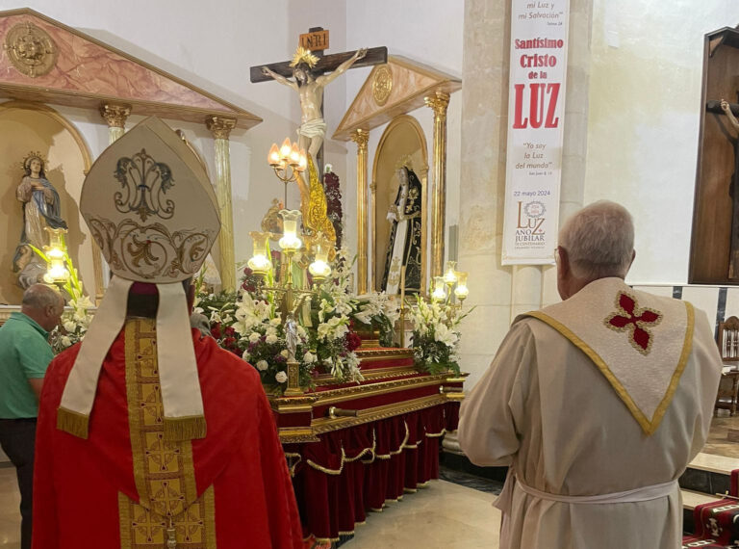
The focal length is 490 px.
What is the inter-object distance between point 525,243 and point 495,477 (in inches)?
97.1

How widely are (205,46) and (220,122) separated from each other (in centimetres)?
153

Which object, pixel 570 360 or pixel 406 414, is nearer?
pixel 570 360

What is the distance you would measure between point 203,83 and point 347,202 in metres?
3.57

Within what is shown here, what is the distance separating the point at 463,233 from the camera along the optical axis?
5918mm

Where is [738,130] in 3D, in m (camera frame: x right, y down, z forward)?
(5.06, -1.97, 6.77)

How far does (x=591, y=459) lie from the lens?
4.81ft

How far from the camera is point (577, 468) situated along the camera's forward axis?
1479 millimetres

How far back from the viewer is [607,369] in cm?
144

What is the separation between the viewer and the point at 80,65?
23.2 ft

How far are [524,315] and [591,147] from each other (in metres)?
5.86

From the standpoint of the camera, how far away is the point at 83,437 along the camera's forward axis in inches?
52.1

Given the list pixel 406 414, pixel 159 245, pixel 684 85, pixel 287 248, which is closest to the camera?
pixel 159 245

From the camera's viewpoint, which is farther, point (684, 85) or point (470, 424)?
point (684, 85)

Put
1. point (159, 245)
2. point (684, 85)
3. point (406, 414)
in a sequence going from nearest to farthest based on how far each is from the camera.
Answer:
point (159, 245)
point (406, 414)
point (684, 85)

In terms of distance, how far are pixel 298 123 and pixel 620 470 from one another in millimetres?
9232

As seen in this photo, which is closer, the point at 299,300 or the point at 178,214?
the point at 178,214

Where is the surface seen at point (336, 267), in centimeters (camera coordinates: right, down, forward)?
(-31, -7, 468)

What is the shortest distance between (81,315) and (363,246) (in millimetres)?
5796

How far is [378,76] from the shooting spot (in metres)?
8.73

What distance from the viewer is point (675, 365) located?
4.83ft

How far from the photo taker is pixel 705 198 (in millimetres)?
6848

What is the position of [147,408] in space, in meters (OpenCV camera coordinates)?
(-0.61, 0.37, 1.36)
